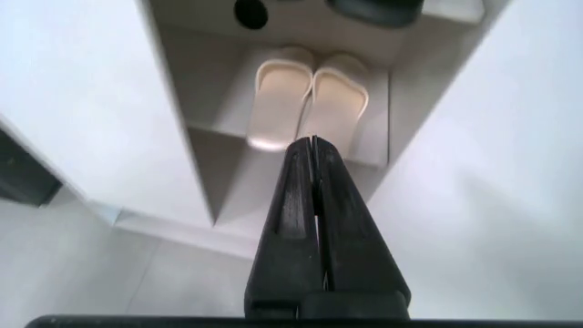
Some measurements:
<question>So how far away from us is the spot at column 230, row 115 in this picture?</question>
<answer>approximately 0.492 metres</answer>
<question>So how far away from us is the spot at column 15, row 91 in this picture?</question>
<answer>approximately 0.347 metres</answer>
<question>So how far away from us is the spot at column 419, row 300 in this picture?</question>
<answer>approximately 0.720 metres</answer>
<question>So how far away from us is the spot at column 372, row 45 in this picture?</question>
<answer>approximately 0.519 metres</answer>
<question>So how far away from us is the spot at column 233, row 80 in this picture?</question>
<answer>approximately 0.525 metres</answer>
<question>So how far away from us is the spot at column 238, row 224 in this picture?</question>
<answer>approximately 0.645 metres</answer>
